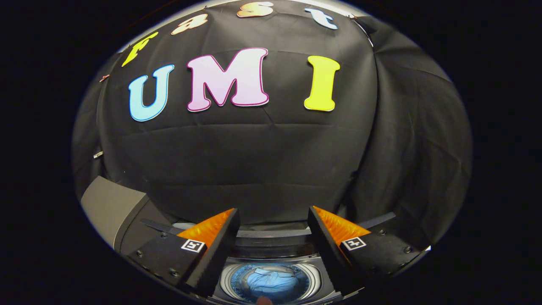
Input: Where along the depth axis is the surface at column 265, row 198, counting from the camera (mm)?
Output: I'd say 741 millimetres.
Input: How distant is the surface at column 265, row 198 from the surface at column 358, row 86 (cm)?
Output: roughly 85.3 centimetres
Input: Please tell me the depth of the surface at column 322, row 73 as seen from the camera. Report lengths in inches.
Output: 18.8 inches.
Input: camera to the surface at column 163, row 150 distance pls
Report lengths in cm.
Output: Close to 54.1 centimetres.
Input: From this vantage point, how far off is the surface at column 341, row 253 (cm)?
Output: About 6.3 centimetres.
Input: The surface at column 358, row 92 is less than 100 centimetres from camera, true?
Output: yes
